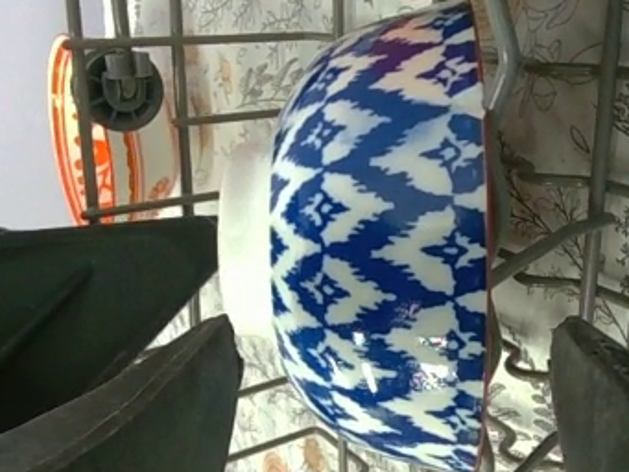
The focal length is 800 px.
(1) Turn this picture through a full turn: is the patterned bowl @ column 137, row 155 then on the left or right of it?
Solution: Left
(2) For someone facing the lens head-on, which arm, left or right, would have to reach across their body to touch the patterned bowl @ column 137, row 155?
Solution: Left
